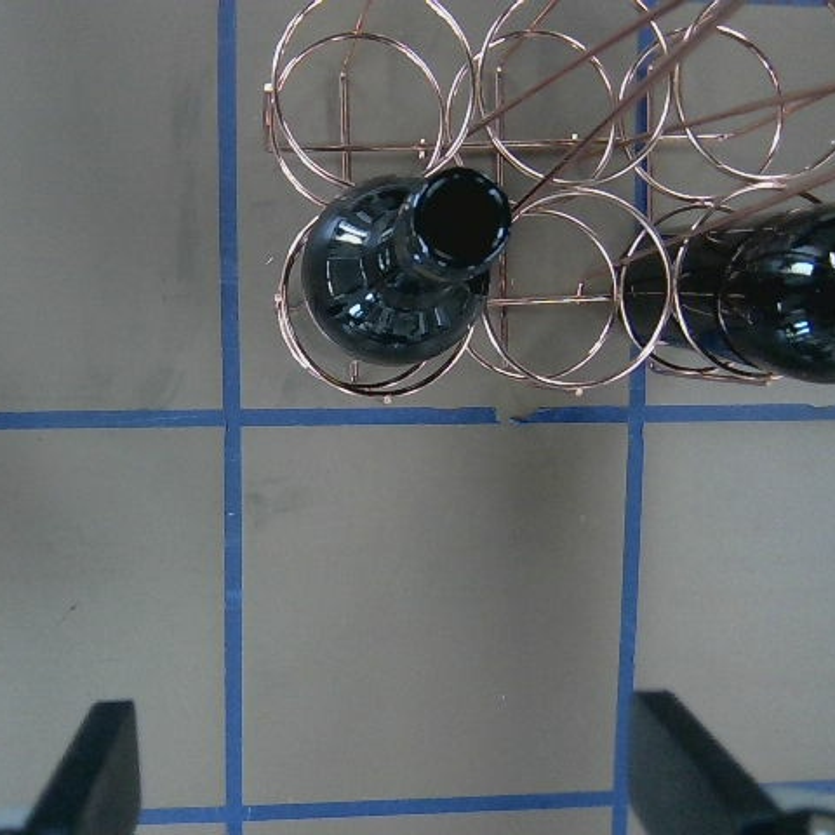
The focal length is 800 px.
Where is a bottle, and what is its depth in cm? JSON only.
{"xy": [404, 247], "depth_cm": 21.8}
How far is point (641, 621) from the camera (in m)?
0.484
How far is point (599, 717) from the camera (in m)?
0.488
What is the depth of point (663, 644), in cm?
48.6
